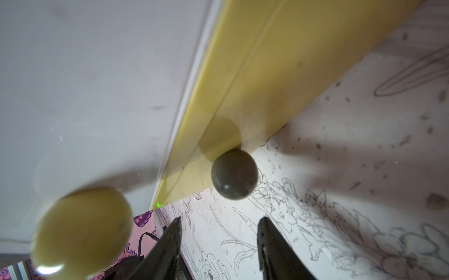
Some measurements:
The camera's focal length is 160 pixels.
**Question:** The dark knob width? A rough figure will do.
**Answer:** Roughly 28 mm.

